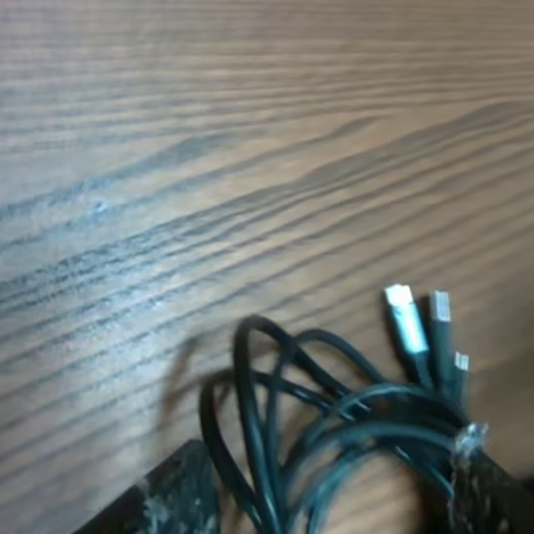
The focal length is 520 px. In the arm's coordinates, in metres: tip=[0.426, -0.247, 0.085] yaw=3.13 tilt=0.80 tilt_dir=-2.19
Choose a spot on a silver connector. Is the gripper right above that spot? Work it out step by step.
Silver connector: at (397, 292)
Going straight down, the gripper lands at: (200, 427)
Error right in the image ≈ 0.079 m
Error up in the image ≈ 0.052 m
Image right, in the arm's axes = (cos(yaw), sin(yaw)) = (cos(3.13), sin(3.13)) = (-1.000, 0.012)
Image up, in the arm's axes = (-sin(yaw), cos(yaw)) = (-0.012, -1.000)
Move = error right × image right + error up × image up = 0.079 × (-1.000, 0.012) + 0.052 × (-0.012, -1.000) = (-0.080, -0.051) m
Goal = tip + move = (0.426, -0.247) + (-0.080, -0.051) = (0.346, -0.298) m
Distance to move = √((-0.080)² + (-0.051)²) = 0.095 m
Lined up (within 0.02 m)? 0.095 ≥ 0.02, so no
